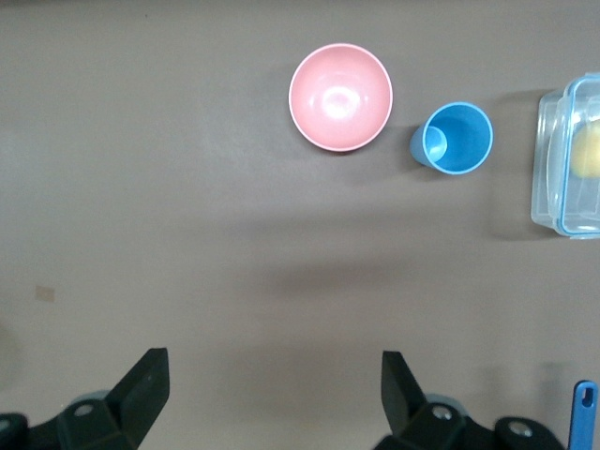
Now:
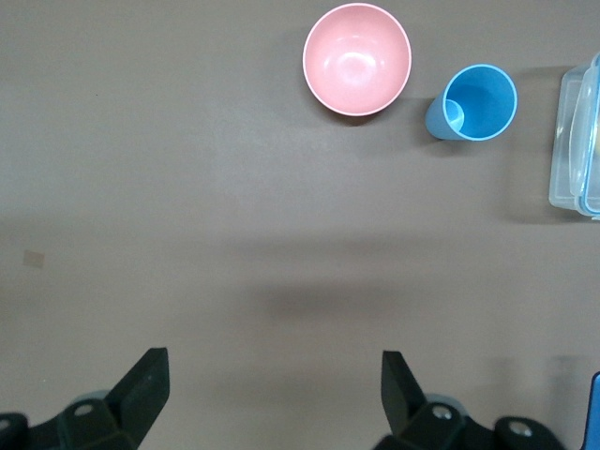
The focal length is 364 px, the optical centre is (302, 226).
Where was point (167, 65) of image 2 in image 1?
[160, 105]
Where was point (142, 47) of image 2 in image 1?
[136, 89]
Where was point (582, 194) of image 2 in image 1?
[559, 216]
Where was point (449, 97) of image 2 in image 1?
[432, 125]
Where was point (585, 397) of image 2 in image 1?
[572, 401]
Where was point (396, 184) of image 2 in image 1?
[384, 209]
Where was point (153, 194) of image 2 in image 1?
[153, 228]
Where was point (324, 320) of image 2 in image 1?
[322, 339]
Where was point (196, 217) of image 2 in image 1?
[195, 248]
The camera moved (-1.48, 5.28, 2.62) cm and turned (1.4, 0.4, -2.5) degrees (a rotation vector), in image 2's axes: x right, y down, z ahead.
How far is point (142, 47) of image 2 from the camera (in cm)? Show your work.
In image 1: (136, 89)
Lens distortion: small
Corrected for the turn = (136, 89) rotated by (-1.4, -0.4, 2.5) degrees = (140, 92)
Shift in y = 92 − 47 = 45 px
Pixels from centre = 92 − 226 = -134 px
Depth = (focal length × move down − pixels from centre × move ahead) / shift = (364 × 5.28 − (-134) × 2.62) / 45 = (1921.92 − (-351.08)) / 45 = 2273 / 45 = 50.5 cm
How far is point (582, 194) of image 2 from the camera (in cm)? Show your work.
In image 1: (559, 216)
Lens distortion: small
Corrected for the turn = (559, 216) rotated by (-1.4, -0.4, 2.5) degrees = (555, 236)
Shift in y = 236 − 194 = 42 px
Pixels from centre = 236 − 226 = 10 px
Depth = (focal length × move down − pixels from centre × move ahead) / shift = (364 × 5.28 − 10 × 2.62) / 42 = (1921.92 − 26.2) / 42 = 1895.72 / 42 = 45.1 cm
